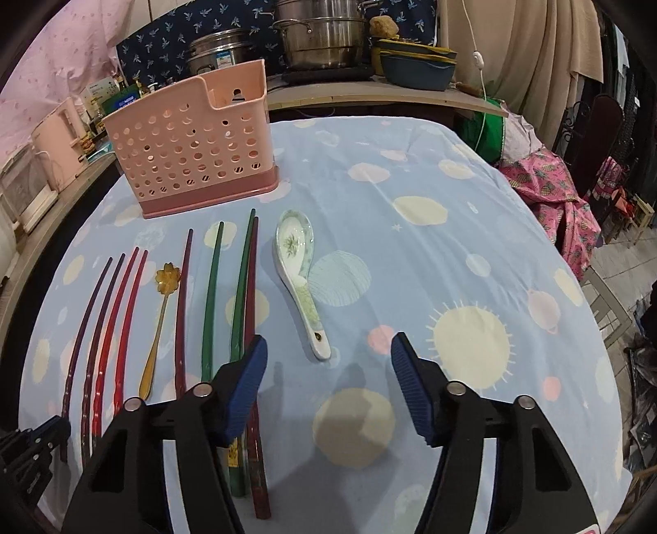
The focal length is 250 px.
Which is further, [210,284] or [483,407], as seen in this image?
[210,284]

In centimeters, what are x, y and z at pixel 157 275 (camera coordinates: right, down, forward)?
(-15.3, -0.1, 18.9)

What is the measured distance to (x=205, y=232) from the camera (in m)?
0.227

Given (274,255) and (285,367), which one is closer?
(285,367)

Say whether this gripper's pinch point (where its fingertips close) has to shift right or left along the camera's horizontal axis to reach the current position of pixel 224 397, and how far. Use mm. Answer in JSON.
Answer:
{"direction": "left", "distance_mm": 36}

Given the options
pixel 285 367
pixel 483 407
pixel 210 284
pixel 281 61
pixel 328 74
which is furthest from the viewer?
pixel 281 61

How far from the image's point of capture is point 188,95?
16.0 cm

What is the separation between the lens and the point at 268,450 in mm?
116

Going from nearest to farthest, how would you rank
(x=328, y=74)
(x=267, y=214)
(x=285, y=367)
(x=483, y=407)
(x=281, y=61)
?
(x=483, y=407)
(x=285, y=367)
(x=267, y=214)
(x=328, y=74)
(x=281, y=61)

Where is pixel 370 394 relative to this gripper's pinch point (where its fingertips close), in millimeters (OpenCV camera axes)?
(22, 32, 5)

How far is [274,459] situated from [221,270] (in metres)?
0.147

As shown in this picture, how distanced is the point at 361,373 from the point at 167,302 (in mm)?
162

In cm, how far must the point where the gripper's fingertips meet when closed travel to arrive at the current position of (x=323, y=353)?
2.4

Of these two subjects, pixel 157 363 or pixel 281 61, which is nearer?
pixel 157 363

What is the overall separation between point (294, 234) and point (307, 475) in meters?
0.174

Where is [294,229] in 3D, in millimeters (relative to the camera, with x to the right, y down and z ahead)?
(-30, -39, 208)

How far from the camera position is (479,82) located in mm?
705

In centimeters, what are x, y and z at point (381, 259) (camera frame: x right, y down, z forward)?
(3.9, -1.3, 19.3)

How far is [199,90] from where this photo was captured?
0.160 meters

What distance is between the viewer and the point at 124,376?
0.455 feet

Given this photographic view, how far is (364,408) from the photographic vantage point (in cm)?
13.0

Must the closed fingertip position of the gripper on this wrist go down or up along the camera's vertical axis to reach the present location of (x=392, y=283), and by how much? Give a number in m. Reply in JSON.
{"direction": "up", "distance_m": 0.031}

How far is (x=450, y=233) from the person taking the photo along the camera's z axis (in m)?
0.207

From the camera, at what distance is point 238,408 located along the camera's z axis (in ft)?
0.244

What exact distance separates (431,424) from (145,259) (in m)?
0.273

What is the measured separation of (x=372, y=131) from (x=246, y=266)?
0.317m
